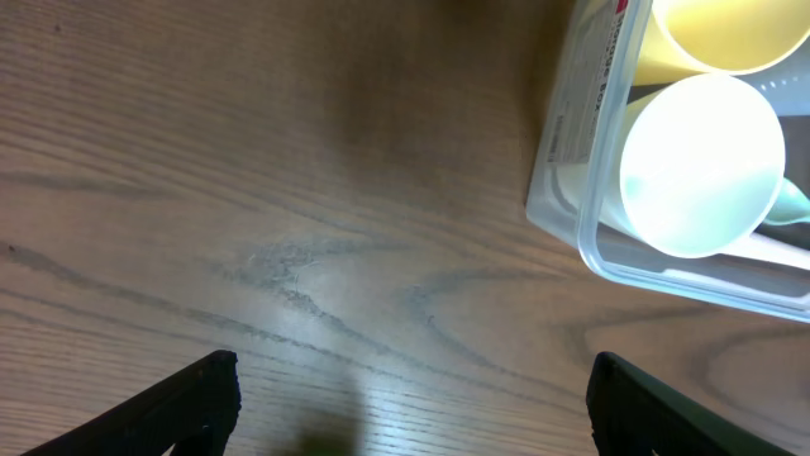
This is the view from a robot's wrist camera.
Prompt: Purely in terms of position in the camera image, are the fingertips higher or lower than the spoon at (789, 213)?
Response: In the camera image, the fingertips appear lower than the spoon at (789, 213).

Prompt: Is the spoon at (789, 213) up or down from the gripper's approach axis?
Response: It's down in the gripper's frame.

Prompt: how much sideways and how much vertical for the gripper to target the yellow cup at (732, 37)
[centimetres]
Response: You'd go 15.2cm right and 7.0cm up.

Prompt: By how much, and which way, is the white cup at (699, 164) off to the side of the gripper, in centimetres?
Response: It's 13.1cm right.

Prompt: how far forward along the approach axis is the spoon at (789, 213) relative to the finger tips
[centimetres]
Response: Roughly 17.9cm.

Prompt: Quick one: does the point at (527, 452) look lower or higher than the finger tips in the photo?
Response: In the photo, the point at (527, 452) appears lower than the finger tips.

